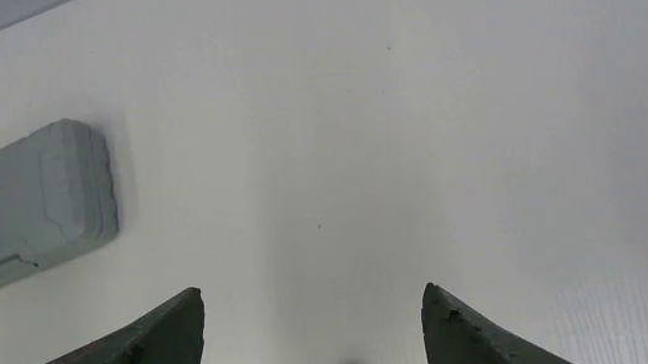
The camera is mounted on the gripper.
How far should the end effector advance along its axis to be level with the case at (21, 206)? 21.8 cm.
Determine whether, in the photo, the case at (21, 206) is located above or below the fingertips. Above.
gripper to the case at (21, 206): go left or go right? Left.
